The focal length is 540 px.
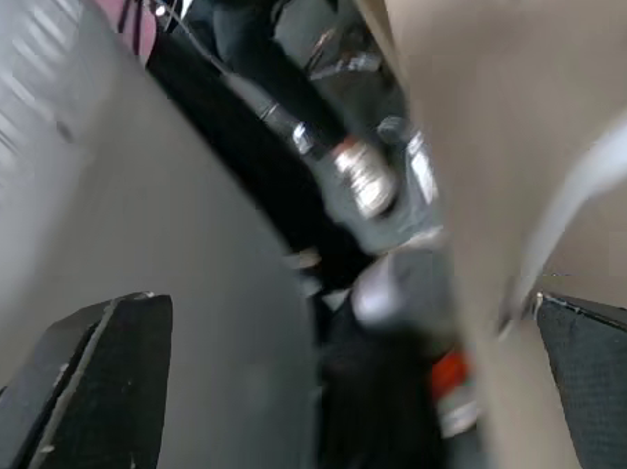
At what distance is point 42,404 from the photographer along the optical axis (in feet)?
0.196

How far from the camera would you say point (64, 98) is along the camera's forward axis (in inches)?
7.42

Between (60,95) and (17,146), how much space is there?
2.9cm

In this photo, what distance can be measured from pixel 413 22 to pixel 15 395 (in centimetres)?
35.7

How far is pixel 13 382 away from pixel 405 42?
1.132 feet

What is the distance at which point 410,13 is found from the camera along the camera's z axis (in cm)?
37.4

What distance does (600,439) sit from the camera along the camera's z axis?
0.080 meters

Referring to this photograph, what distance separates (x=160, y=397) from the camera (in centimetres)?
8.9

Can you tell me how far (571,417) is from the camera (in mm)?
93

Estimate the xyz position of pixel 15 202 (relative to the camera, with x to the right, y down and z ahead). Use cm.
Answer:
(-9.2, -1.0, 16.2)

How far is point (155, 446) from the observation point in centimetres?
8.3

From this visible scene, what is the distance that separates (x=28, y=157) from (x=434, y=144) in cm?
20.1

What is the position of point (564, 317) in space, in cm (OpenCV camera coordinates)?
(4.5, 1.5, 9.6)

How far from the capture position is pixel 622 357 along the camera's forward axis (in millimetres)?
77

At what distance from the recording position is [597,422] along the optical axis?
81 millimetres

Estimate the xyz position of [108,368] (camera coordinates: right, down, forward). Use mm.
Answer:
(-28, 18, 72)
